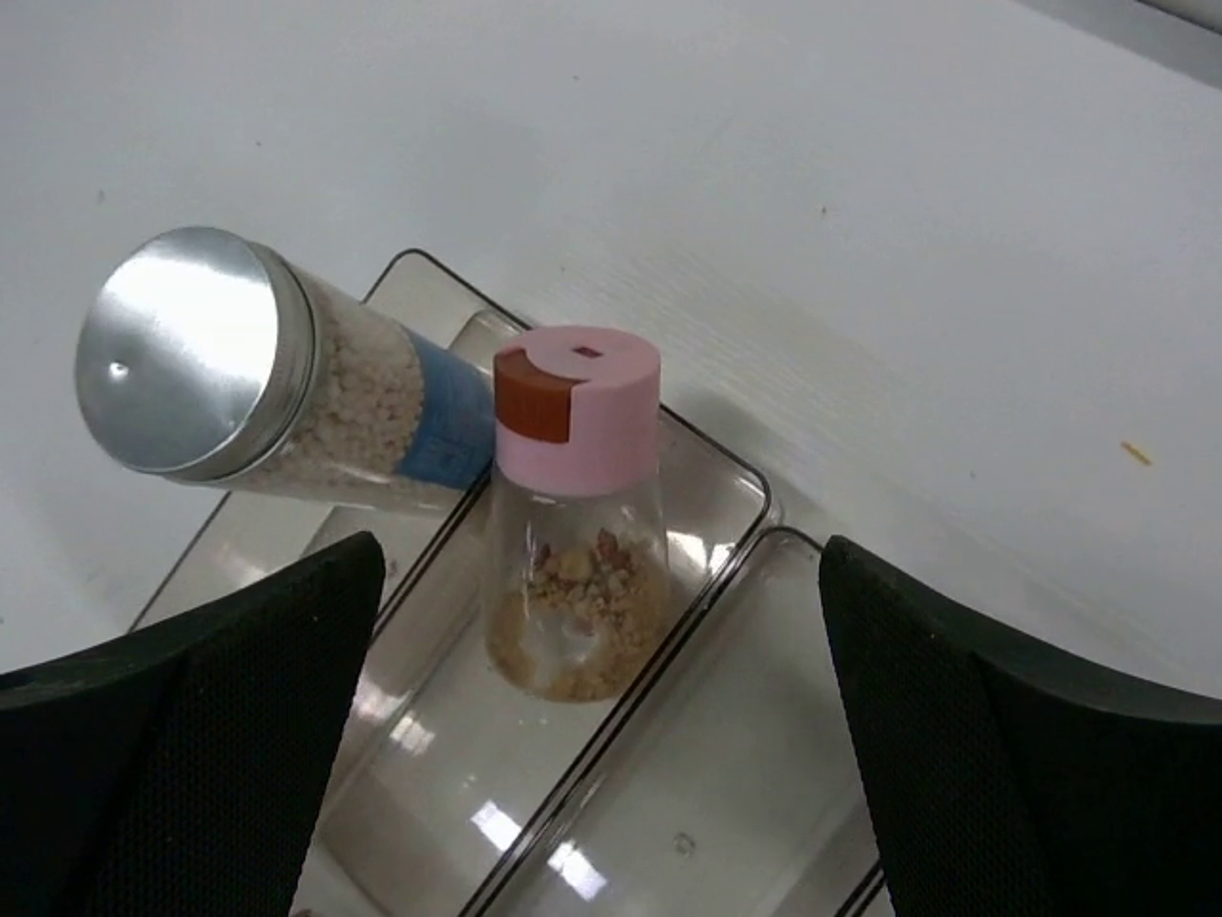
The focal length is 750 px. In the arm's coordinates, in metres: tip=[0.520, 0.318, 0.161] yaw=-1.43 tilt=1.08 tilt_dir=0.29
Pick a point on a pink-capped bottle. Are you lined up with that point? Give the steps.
Pink-capped bottle: at (571, 497)
Spot straight below the gripper: (710, 570)
Offset right in the image ~ -0.023 m
Offset up in the image ~ 0.016 m
Image right, in the arm's axes = (cos(yaw), sin(yaw)) = (cos(-1.43), sin(-1.43)) = (0.140, -0.990)
Image up, in the arm's axes = (-sin(yaw), cos(yaw)) = (0.990, 0.140)
Move = offset right * image right + offset up * image up = -0.023 * (0.140, -0.990) + 0.016 * (0.990, 0.140) = (0.013, 0.025) m
Target = tip + move = (0.520, 0.318) + (0.013, 0.025) = (0.533, 0.343) m
Distance to move = sqrt(0.013**2 + 0.025**2) = 0.028 m
Lined up (within 0.02 m)? 0.028 >= 0.02, so no
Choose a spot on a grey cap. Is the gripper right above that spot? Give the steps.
Grey cap: at (249, 383)
Spot straight below the gripper: (710, 570)
Offset right in the image ~ -0.073 m
Offset up in the image ~ 0.035 m
Image right, in the arm's axes = (cos(yaw), sin(yaw)) = (cos(-1.43), sin(-1.43)) = (0.140, -0.990)
Image up, in the arm's axes = (-sin(yaw), cos(yaw)) = (0.990, 0.140)
Move = offset right * image right + offset up * image up = -0.073 * (0.140, -0.990) + 0.035 * (0.990, 0.140) = (0.024, 0.077) m
Target = tip + move = (0.520, 0.318) + (0.024, 0.077) = (0.544, 0.395) m
Distance to move = sqrt(0.024**2 + 0.077**2) = 0.081 m
Lined up (within 0.02 m)? 0.081 >= 0.02, so no
